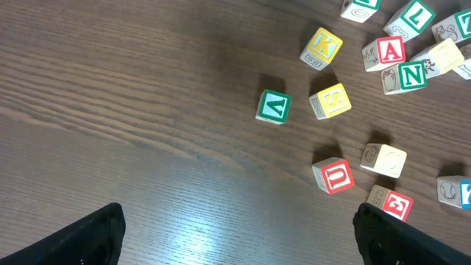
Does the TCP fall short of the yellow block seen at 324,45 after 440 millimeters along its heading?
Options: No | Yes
No
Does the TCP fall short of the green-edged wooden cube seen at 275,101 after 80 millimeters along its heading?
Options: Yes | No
Yes
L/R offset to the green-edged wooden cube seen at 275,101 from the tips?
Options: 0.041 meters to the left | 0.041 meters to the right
0.041 meters to the right
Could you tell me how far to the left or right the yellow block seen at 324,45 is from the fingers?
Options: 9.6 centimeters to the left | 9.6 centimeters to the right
9.6 centimeters to the right
